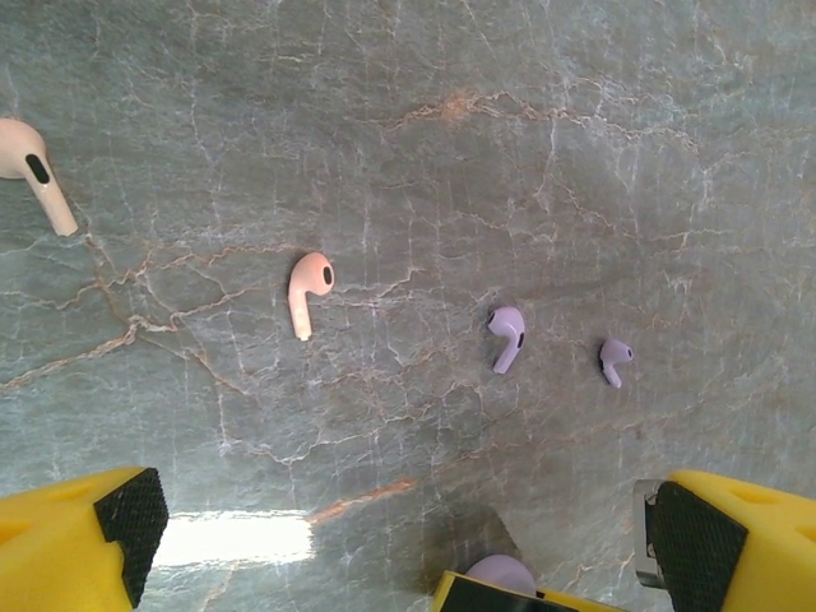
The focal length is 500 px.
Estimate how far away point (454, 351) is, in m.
0.23
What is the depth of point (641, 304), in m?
0.31
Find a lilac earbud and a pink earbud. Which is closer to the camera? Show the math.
Lilac earbud: at (505, 321), depth ≈ 23.4 cm
Pink earbud: at (313, 274), depth ≈ 17.9 cm
Compare the depths: 17.9 < 23.4
Closer: pink earbud
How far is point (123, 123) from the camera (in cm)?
15.2
